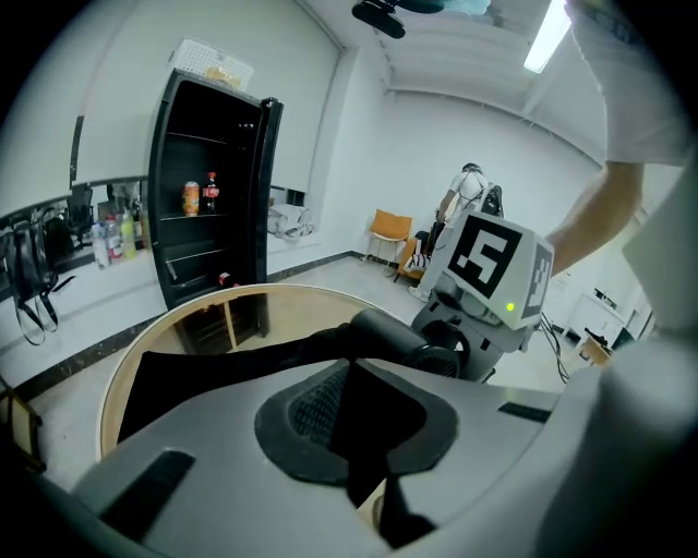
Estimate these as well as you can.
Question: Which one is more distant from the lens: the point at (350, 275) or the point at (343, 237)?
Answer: I think the point at (343, 237).

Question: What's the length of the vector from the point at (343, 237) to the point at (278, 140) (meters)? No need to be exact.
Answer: Somewhere around 1.4 meters.

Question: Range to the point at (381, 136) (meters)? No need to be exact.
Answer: The camera is 2.0 meters from the point at (381, 136).

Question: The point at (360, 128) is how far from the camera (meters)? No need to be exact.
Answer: Maybe 1.6 meters.

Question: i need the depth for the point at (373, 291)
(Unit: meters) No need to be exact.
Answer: Its depth is about 1.6 meters.

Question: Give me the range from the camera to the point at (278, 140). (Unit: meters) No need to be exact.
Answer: It's 1.0 meters away.

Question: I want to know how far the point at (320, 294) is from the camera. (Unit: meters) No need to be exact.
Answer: About 0.5 meters.

